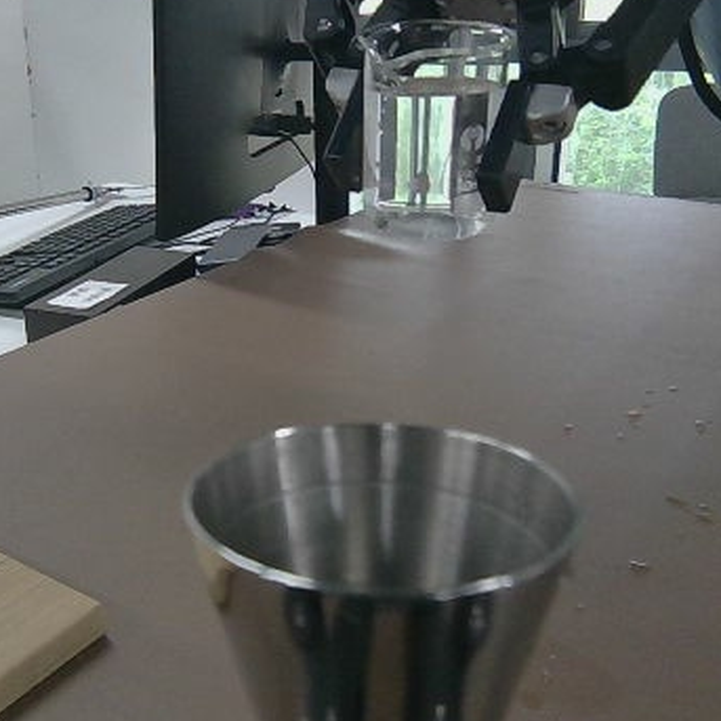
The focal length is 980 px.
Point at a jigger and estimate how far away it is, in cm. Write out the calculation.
Location: (341, 598)
Edge pixels: (221, 616), (541, 616)
Apparent size = 541 - 221 = 320 px
Actual size ≈ 6.9 cm
Depth = focal length · actual size / apparent size = 980 · 6.9 / 320 = 21.1 cm
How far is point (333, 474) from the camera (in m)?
0.239
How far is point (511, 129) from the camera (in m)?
0.291
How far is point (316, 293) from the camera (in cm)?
90.4
